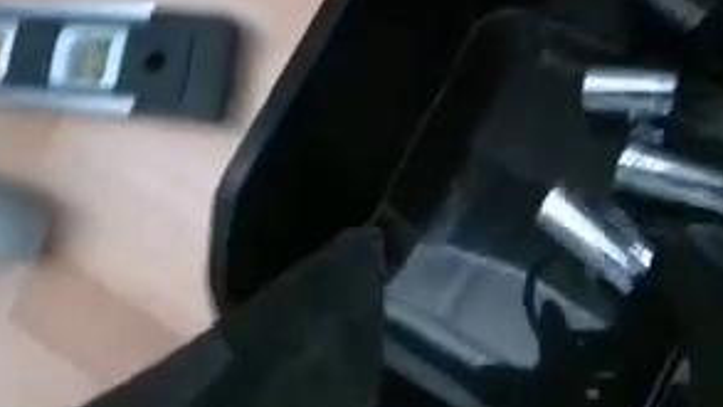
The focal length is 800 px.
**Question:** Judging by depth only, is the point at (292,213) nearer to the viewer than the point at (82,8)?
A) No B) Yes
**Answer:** B

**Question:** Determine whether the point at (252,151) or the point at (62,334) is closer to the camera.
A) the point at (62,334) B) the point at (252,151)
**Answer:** B

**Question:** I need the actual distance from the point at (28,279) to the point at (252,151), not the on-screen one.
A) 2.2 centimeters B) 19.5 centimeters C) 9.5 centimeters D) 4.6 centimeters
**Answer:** B

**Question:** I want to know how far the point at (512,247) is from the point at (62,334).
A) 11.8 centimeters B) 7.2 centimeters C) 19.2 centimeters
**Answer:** C

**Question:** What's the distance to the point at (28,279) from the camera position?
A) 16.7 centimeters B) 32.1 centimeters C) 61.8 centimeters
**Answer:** B

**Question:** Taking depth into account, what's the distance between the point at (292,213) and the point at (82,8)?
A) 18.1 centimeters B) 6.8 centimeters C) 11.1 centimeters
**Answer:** A

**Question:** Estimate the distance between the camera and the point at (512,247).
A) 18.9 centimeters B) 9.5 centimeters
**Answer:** A

